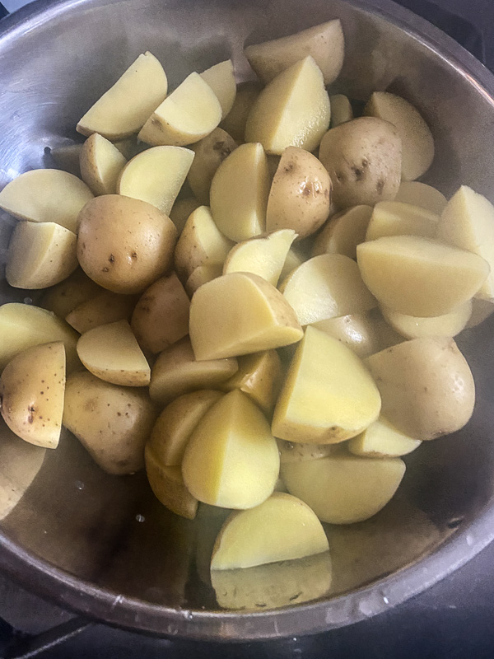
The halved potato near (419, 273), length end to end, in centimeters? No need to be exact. Approx. 6 centimeters.
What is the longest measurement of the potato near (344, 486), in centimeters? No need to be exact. Approx. 5 centimeters.
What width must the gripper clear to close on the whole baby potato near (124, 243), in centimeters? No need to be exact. Approx. 5 centimeters.
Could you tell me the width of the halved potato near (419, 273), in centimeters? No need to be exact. Approx. 4 centimeters.
